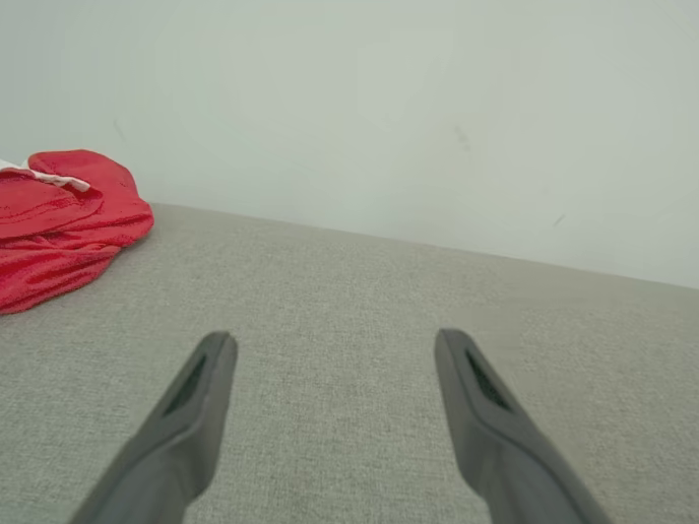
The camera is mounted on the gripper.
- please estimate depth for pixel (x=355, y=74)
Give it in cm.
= 60.3
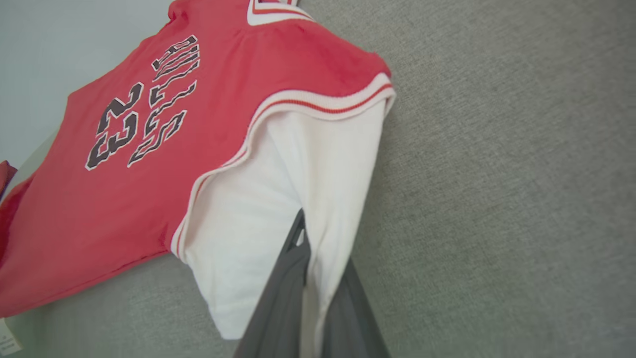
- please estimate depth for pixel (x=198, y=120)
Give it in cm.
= 18.0
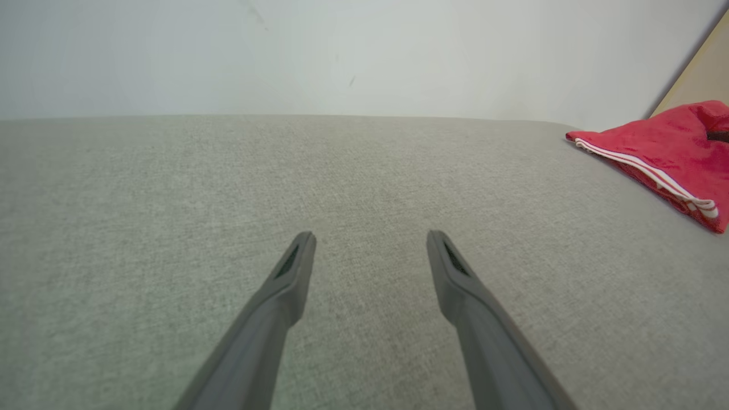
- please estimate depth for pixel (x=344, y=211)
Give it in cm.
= 16.2
